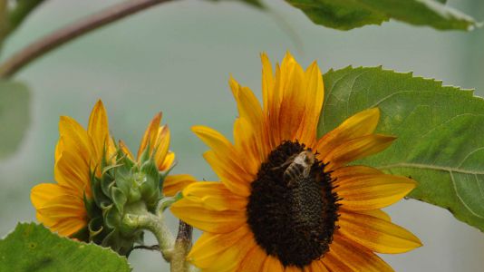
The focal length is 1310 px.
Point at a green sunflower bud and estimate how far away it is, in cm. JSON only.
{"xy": [121, 201], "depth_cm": 51.5}
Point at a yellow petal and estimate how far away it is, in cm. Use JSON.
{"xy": [370, 188], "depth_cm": 53.1}
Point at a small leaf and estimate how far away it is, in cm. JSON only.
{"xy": [450, 145], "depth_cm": 54.4}
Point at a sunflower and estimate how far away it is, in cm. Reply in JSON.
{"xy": [296, 211], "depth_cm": 53.7}
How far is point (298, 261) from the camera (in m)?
0.530
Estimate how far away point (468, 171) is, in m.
0.551
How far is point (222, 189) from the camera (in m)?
0.504
